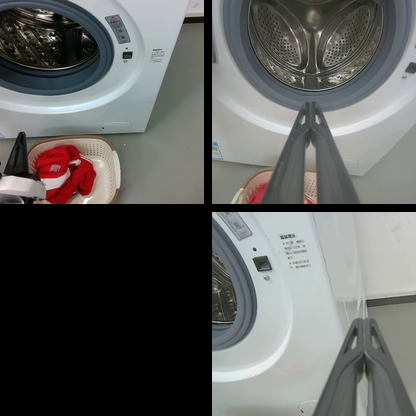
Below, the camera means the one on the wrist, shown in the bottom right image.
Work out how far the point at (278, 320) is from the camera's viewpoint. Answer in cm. 38.5 cm
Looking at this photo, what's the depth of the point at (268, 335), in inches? 16.5 in
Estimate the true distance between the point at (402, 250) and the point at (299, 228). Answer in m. 0.689 m
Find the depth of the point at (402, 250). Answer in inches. 31.3 in
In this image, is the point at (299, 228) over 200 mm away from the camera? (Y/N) Y
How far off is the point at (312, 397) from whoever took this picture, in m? 0.487 m
